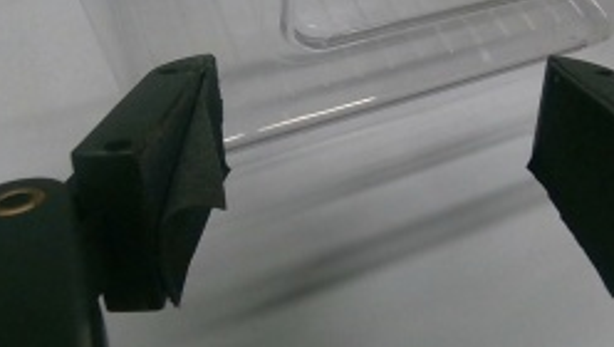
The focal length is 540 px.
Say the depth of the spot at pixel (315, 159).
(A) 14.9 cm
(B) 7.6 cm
A

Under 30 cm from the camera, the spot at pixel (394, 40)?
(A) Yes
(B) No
A

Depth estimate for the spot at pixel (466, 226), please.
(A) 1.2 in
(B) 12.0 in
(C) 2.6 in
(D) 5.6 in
D

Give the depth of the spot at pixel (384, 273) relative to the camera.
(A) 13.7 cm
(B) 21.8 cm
A

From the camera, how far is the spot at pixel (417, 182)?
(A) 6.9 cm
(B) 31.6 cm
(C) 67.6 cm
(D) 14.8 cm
D

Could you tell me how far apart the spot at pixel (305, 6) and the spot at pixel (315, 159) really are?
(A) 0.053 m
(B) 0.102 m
A

